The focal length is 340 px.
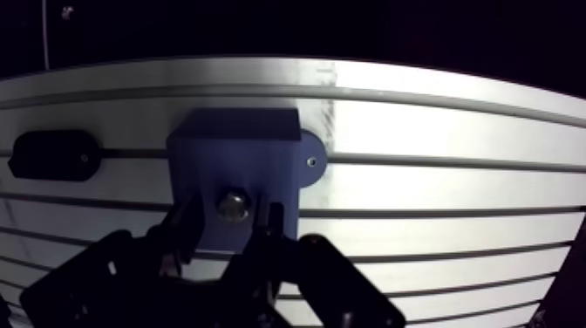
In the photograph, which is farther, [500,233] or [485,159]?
[500,233]

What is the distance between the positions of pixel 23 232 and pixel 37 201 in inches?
2.60

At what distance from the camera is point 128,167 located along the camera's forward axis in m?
0.257

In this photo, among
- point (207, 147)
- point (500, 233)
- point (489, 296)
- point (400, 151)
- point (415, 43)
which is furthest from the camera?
point (489, 296)

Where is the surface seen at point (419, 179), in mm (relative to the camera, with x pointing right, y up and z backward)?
(107, -5, -261)

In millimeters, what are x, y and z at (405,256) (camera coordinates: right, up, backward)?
(111, -81, -301)

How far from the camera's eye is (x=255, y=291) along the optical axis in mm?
96

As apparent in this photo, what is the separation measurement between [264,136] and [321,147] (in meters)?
0.071

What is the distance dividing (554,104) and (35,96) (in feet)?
1.529

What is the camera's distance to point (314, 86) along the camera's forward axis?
233mm

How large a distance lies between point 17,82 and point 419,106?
1.136ft

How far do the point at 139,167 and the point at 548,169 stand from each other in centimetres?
38.4

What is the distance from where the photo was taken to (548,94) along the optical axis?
0.742ft

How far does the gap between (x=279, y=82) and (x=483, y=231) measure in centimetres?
23.9

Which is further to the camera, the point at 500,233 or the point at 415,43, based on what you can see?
the point at 500,233

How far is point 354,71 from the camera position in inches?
8.87

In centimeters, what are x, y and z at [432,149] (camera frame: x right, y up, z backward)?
(11.5, 1.9, -25.0)

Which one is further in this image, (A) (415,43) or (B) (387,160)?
(B) (387,160)

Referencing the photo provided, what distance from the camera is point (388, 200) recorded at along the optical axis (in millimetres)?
269

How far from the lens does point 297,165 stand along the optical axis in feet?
0.578

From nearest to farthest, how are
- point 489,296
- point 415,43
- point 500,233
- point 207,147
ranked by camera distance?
1. point 207,147
2. point 415,43
3. point 500,233
4. point 489,296

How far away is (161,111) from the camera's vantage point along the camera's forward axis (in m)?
0.237

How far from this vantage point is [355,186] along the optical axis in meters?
0.263
